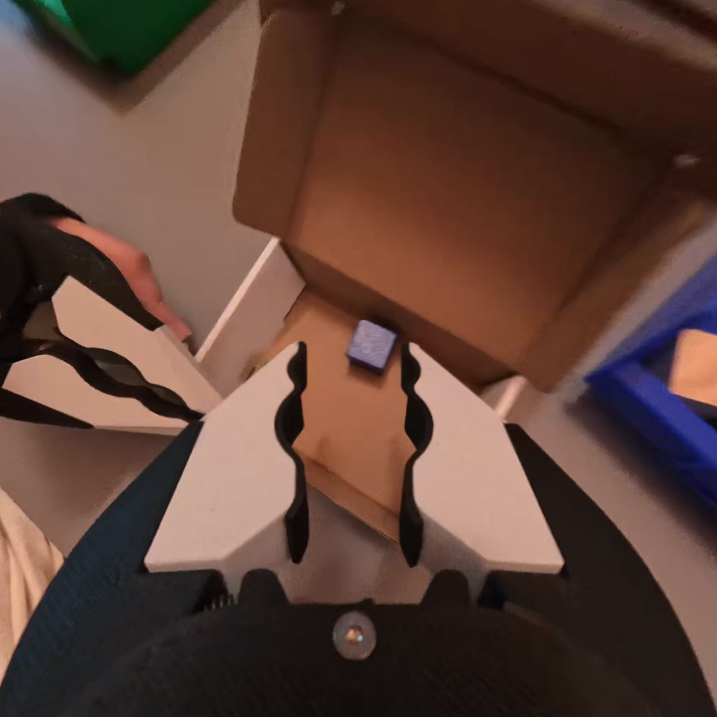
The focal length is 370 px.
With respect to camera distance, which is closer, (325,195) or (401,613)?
(401,613)

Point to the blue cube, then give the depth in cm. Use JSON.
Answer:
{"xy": [371, 345], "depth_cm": 22.8}

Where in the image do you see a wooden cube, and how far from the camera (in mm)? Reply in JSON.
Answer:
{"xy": [714, 377], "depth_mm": 198}

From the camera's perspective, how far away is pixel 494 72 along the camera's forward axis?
0.478 feet

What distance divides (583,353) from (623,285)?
0.084 feet

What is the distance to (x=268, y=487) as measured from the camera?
2.89 inches

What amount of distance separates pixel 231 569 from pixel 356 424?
183mm

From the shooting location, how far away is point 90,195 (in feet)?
0.963

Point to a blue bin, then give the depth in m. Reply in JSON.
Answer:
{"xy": [699, 462], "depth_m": 0.184}

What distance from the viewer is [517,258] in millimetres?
171

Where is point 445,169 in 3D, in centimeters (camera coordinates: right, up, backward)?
(3.9, 8.3, -16.9)

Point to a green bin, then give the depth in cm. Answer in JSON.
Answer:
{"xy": [129, 1], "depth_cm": 27.9}

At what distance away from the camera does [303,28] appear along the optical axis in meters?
0.149

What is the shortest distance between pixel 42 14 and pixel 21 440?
31.5 cm

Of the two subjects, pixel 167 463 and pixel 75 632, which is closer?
pixel 75 632

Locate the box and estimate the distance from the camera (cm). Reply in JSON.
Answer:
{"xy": [438, 177], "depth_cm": 17.2}

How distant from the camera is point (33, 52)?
32.8 centimetres

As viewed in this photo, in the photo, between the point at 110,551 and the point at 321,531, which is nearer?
the point at 110,551

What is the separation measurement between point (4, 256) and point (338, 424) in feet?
0.598

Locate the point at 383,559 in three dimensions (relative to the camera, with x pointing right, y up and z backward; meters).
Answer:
(0.016, -0.127, -0.223)

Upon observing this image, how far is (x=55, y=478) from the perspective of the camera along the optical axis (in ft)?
0.803

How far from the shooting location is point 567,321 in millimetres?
158
